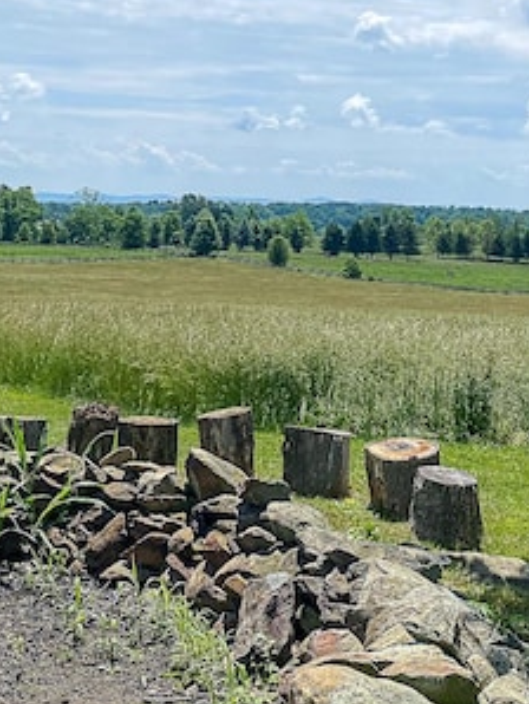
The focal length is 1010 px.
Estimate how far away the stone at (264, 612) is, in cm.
364.0
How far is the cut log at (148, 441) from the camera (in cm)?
546.9
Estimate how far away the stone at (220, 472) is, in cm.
489.5
